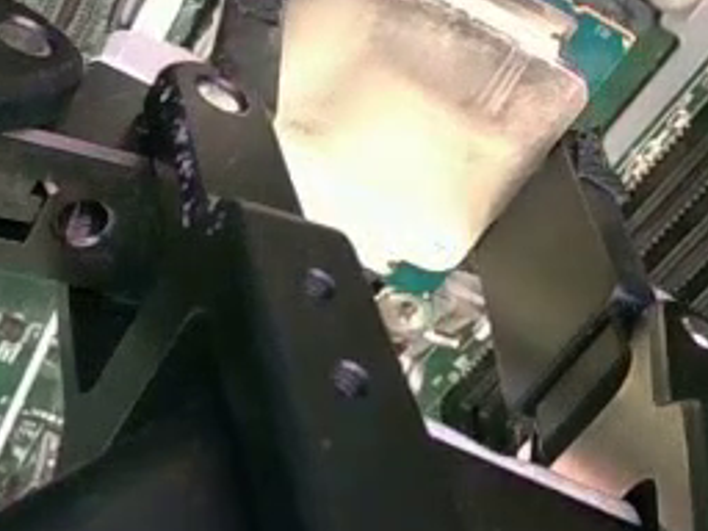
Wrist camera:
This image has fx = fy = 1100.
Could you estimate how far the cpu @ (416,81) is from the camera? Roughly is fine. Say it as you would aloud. Fourteen centimetres.
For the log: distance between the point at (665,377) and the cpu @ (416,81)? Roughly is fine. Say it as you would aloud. Five centimetres.
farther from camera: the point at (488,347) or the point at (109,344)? The point at (488,347).
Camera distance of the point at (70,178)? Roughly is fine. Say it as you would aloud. Ten centimetres.
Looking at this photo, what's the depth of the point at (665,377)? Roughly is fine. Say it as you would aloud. Eleven centimetres.
